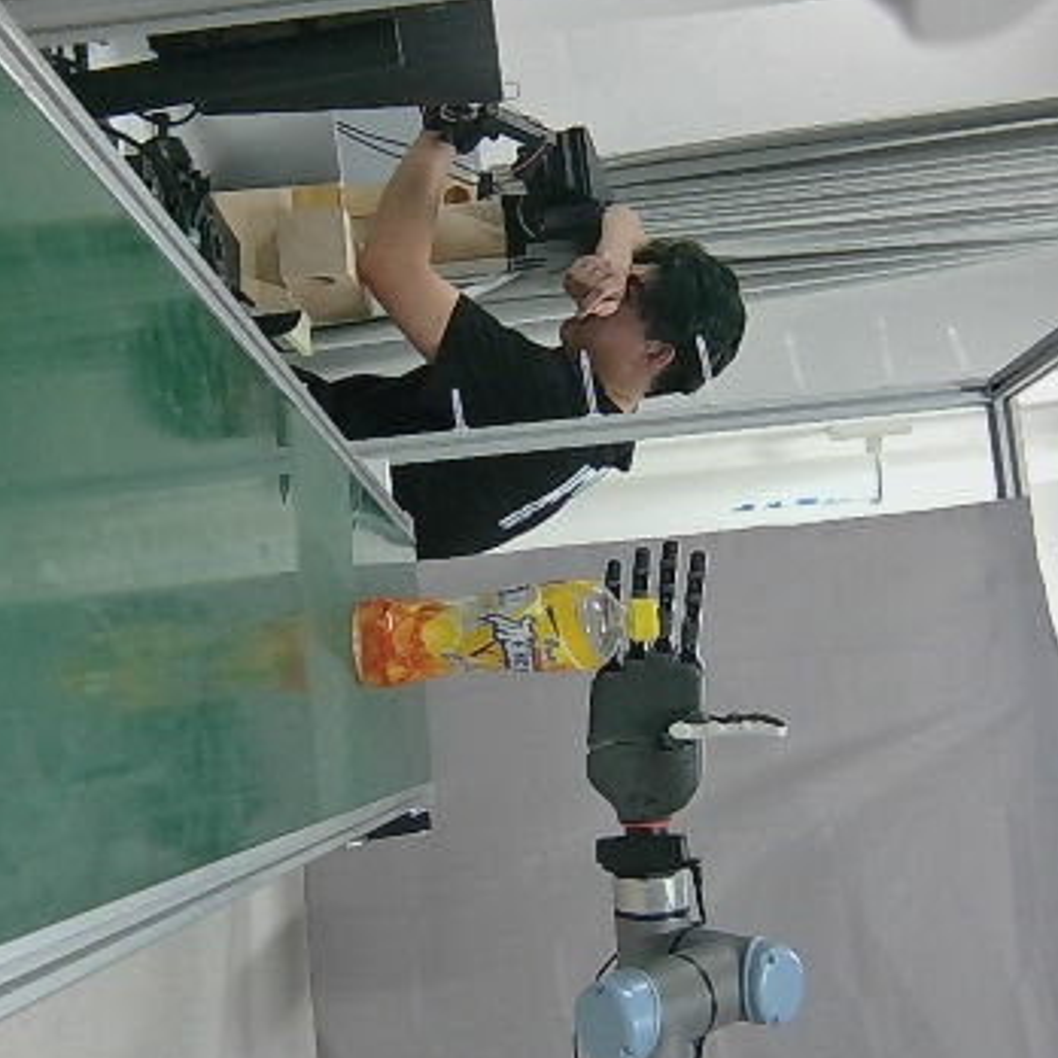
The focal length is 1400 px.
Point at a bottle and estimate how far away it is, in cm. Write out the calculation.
Pixel: (557, 621)
Edge pixels: (502, 591), (508, 670)
Span in pixels = √((508 − 502)² + (670 − 591)²) = 79 px
True span ≈ 5.9 cm
Depth = focal length × true span ÷ span in pixels = 1400 × 5.9 ÷ 79 = 104.6 cm
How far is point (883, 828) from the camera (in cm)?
166.9
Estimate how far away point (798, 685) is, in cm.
169.0
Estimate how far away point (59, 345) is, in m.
0.441
